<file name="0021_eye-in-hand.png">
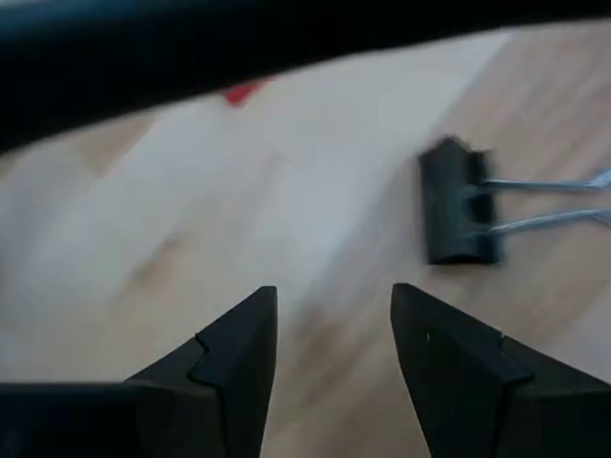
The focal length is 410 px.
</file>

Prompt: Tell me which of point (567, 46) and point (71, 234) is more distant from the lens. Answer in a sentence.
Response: Of point (567, 46) and point (71, 234), the one sitting further away is point (71, 234).

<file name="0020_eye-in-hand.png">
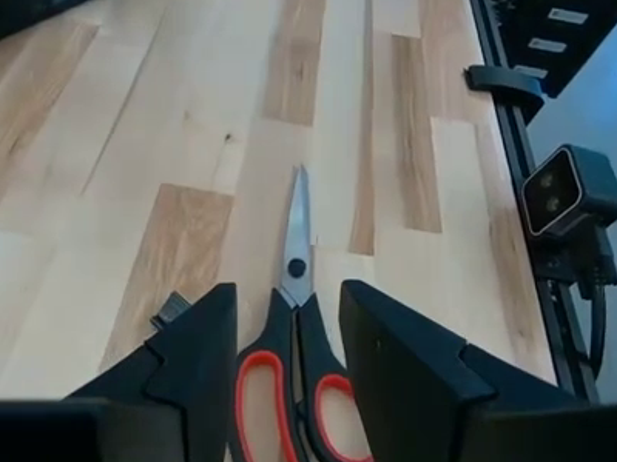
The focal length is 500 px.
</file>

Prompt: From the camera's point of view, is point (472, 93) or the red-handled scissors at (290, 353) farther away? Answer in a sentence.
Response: Checking the red-handled scissors at (290, 353) against point (472, 93), the farther from the camera turns out to be point (472, 93).

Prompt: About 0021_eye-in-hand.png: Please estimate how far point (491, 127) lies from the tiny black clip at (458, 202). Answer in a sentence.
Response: The Euclidean distance from point (491, 127) to the tiny black clip at (458, 202) measures 1.3 inches.

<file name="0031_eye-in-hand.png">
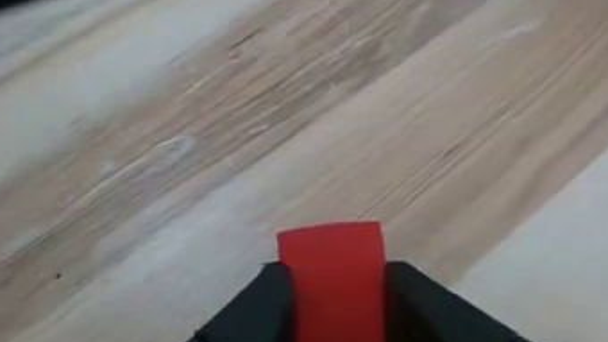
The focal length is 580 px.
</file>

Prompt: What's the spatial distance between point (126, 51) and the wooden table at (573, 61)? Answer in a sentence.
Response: The distance separating point (126, 51) and the wooden table at (573, 61) is roughly 4.0 inches.

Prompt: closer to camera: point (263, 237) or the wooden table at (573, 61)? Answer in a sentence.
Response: Between point (263, 237) and the wooden table at (573, 61), the one more in the foreground is point (263, 237).

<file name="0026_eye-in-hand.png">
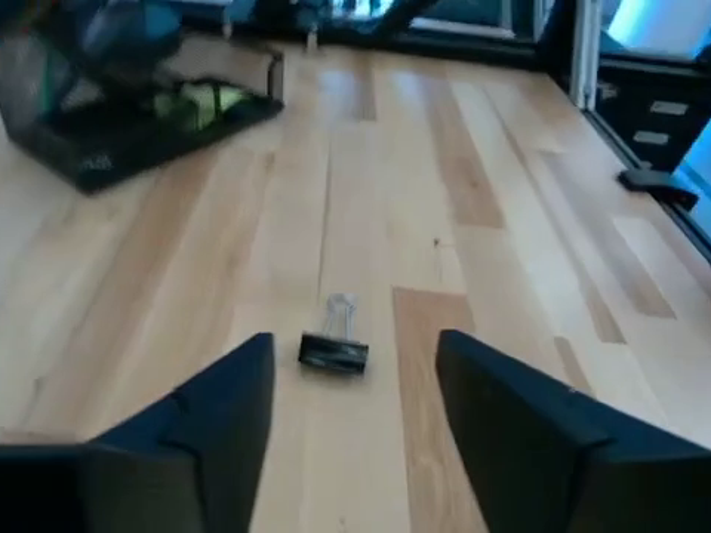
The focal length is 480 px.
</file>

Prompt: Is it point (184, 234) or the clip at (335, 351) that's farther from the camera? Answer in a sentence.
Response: From the camera's viewpoint, the farther of point (184, 234) and the clip at (335, 351) is point (184, 234).

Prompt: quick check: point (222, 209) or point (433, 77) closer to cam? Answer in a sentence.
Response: For point (222, 209) versus point (433, 77), closer to the camera is point (222, 209).

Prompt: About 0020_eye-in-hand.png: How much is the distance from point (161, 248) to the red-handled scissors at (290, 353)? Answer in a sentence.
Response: As the crow flies, point (161, 248) to the red-handled scissors at (290, 353) is 3.7 inches.

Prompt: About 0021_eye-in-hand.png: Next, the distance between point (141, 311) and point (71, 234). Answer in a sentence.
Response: The real-world distance between point (141, 311) and point (71, 234) is approximately 1.9 inches.

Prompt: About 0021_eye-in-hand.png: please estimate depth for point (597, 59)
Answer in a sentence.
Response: The distance between the lens and point (597, 59) is 5.0 inches.

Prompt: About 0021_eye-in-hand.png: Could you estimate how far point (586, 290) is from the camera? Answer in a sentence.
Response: Point (586, 290) appears at a camera distance of 4.4 inches.

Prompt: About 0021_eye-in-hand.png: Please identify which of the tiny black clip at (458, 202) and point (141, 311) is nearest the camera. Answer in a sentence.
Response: Between the tiny black clip at (458, 202) and point (141, 311), the one more in the foreground is the tiny black clip at (458, 202).

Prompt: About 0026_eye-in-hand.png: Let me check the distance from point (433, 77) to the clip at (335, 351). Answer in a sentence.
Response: As the crow flies, point (433, 77) to the clip at (335, 351) is 18.2 inches.

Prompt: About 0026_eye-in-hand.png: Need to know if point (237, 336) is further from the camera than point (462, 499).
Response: yes

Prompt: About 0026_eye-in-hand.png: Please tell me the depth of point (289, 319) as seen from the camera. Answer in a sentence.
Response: Point (289, 319) is at a depth of 10.2 inches.

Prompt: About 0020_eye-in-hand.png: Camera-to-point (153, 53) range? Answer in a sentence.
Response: The range from the camera to point (153, 53) is 14.9 inches.

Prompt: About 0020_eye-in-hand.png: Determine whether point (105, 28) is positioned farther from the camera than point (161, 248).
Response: yes

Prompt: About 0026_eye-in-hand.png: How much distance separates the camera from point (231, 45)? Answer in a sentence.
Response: The range from the camera to point (231, 45) is 22.9 inches.

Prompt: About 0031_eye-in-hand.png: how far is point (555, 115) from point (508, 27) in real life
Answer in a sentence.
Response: The estimated distance from point (555, 115) to point (508, 27) is 0.9 inches.

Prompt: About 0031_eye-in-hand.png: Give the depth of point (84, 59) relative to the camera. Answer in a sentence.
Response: Point (84, 59) appears at a camera distance of 5.0 inches.

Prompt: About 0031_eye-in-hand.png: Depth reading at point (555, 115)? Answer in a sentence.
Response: Along the camera's viewing axis, point (555, 115) is 5.1 inches out.

